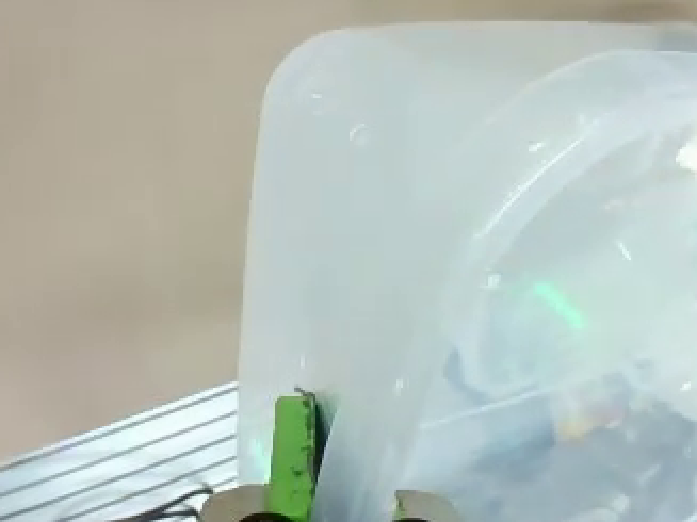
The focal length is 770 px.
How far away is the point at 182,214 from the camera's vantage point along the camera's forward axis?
417 mm

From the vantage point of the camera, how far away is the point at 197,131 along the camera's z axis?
0.398 m

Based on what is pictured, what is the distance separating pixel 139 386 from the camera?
459 mm

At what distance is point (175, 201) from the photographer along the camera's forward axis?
0.411 meters

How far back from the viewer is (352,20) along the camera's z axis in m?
0.415

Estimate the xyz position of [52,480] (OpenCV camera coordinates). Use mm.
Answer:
(-263, 199, 640)

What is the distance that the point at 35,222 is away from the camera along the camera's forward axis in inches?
14.62

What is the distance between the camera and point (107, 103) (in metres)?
0.363

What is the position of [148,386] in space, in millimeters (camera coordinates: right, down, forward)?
(-123, 78, 462)

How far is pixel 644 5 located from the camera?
53.8cm

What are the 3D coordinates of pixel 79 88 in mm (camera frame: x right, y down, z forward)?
(-129, -84, 351)

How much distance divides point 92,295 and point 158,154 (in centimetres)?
8.8

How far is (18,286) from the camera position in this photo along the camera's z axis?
38.2 centimetres

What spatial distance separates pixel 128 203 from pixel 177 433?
14.05 inches
